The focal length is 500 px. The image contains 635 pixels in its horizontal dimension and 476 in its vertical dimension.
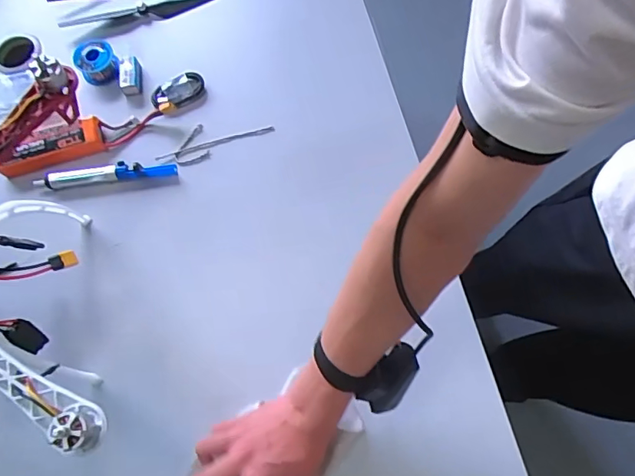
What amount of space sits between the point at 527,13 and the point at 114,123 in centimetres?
58.4

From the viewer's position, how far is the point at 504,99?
0.242 metres

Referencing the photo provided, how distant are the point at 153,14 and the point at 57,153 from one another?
0.258 metres

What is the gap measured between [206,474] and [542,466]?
87.7 centimetres

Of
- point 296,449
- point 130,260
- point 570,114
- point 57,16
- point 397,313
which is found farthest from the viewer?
point 57,16

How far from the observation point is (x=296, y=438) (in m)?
0.490

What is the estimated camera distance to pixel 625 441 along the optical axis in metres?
1.044

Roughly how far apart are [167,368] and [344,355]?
27.8 centimetres

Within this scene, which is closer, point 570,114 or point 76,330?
point 570,114

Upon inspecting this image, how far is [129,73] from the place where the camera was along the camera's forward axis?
2.266ft

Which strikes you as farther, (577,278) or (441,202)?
(577,278)

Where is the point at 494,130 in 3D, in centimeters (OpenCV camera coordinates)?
(8.9, -5.4, 25.4)

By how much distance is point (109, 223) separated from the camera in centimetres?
63.3

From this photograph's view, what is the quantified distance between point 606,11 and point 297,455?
43.8cm

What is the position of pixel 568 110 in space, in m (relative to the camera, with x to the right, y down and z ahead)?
(0.115, -0.059, 0.231)

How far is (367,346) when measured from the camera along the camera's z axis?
0.416 meters

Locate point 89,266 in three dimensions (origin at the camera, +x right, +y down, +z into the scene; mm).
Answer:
(-276, 35, 611)

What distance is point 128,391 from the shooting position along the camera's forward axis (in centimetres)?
58.0

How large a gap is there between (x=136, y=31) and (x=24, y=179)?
0.276 meters

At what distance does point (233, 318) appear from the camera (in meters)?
0.655

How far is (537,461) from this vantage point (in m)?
1.081

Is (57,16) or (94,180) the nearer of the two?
(94,180)

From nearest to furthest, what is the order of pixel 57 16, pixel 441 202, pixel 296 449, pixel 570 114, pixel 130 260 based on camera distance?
pixel 570 114, pixel 441 202, pixel 296 449, pixel 130 260, pixel 57 16
